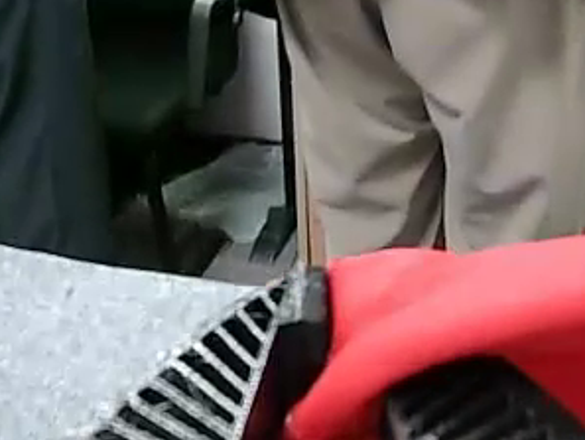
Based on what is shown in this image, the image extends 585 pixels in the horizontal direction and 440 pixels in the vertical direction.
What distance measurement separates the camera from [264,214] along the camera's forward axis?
2.204 m

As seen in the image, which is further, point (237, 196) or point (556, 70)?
point (237, 196)

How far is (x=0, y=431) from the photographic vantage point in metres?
0.679

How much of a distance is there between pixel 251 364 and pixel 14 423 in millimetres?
619

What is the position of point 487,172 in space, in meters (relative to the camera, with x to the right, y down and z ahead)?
(0.187, -0.045, 0.849)

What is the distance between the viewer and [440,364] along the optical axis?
10.8 cm

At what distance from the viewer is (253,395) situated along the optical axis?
0.103 metres

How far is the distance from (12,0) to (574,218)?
3.545 ft

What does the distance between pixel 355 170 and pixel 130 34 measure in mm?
1446

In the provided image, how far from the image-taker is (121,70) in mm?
2051

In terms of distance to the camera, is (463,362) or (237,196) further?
(237,196)

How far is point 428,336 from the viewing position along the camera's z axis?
106 millimetres

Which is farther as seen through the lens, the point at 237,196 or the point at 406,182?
the point at 237,196

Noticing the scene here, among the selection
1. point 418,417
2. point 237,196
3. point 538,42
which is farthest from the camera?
point 237,196

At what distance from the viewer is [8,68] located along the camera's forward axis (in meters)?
1.607

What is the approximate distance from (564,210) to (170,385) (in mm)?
808

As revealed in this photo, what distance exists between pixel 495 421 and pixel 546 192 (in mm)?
782

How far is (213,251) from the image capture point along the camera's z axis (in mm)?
2086

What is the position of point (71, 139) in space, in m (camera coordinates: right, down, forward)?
(-0.403, -0.150, 1.680)

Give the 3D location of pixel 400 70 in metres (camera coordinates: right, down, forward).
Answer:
(0.107, -0.149, 0.879)

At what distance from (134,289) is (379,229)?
11.57 inches

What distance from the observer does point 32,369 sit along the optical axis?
73.6cm

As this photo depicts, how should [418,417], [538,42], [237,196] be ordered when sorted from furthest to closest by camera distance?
[237,196], [538,42], [418,417]
